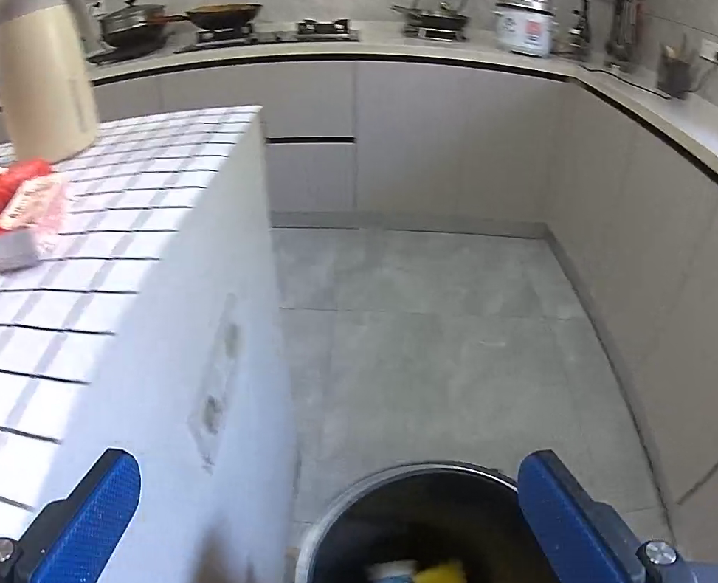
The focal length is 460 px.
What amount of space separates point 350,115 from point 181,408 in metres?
1.495

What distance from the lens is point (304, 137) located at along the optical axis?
5.520ft

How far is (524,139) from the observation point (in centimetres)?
164.4

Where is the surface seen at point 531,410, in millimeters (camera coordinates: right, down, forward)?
(508, 339, 1222)

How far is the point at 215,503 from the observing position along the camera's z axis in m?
0.420

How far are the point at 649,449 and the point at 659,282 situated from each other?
471 mm

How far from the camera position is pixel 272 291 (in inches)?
28.94

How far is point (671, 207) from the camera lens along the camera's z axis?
99.5 cm

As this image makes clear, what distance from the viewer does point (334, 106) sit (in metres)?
1.598

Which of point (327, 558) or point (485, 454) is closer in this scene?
point (327, 558)

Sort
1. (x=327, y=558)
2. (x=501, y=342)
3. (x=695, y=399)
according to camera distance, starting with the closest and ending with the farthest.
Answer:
(x=327, y=558), (x=695, y=399), (x=501, y=342)

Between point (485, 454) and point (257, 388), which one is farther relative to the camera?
point (485, 454)

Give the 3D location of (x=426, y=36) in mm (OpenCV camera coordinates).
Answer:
(295, -1057, 1653)

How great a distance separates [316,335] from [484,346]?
54.3 centimetres

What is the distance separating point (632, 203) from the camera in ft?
3.898

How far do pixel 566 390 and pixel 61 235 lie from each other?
4.448 feet

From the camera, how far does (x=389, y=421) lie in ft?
3.897

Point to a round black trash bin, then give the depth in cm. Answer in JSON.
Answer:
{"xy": [323, 559], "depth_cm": 34.2}
